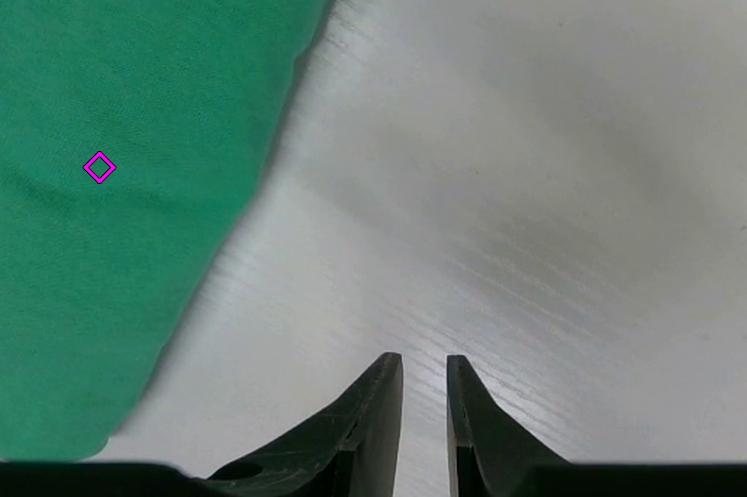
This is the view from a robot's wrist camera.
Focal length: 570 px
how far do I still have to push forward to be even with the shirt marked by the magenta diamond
around 36 millimetres
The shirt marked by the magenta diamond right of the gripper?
nope
